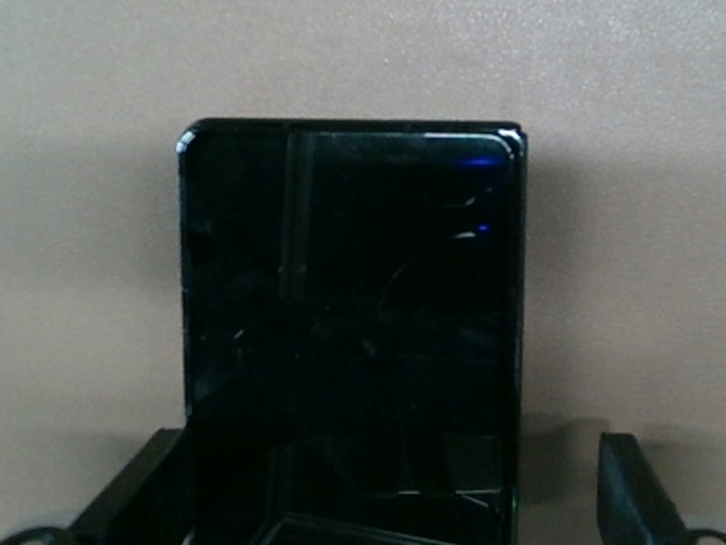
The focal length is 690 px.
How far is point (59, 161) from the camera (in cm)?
14.8
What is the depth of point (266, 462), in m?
0.141
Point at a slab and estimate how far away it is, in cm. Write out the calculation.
Position in the image: (348, 286)
Endpoints: (184, 362), (520, 362)
Apparent span = 520 − 184 = 336 px
Real span ≈ 6.9 cm
Depth = focal length × real span ÷ apparent span = 690 × 6.9 ÷ 336 = 14.2 cm
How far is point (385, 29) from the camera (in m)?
0.141
